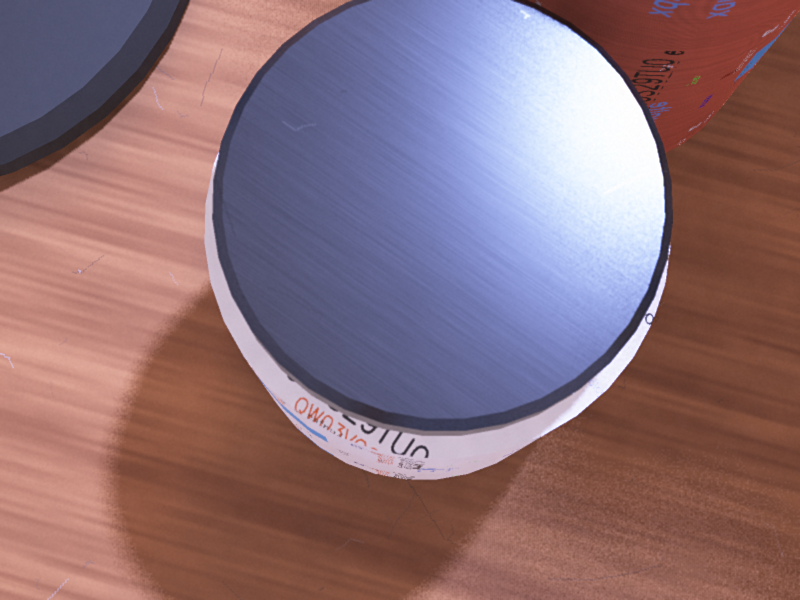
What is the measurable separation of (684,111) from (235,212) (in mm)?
127

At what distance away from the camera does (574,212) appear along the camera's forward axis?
0.764 ft

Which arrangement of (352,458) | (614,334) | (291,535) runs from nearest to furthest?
1. (614,334)
2. (352,458)
3. (291,535)

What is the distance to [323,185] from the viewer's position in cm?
23.3

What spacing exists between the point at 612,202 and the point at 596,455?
122mm

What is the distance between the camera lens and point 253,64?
0.357 m

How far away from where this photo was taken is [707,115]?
33.0 cm

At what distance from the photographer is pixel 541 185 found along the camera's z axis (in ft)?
0.766

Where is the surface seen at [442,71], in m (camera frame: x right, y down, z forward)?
(0.008, -0.041, 0.237)

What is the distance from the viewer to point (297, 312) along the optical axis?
0.228 metres

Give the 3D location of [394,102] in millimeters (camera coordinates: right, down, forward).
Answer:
(-1, -35, 236)

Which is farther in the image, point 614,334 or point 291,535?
point 291,535

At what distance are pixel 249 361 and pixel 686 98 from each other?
121 millimetres

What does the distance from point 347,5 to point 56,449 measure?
0.155 meters

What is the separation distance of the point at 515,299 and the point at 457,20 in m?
0.052

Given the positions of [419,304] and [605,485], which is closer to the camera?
[419,304]

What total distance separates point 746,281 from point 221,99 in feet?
0.486

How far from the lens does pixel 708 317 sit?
0.348 meters

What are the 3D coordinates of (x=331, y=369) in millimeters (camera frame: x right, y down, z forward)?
(-12, 12, 227)

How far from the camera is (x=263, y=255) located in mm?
230

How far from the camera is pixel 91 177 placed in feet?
1.151

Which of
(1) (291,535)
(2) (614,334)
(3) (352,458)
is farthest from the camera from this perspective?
(1) (291,535)
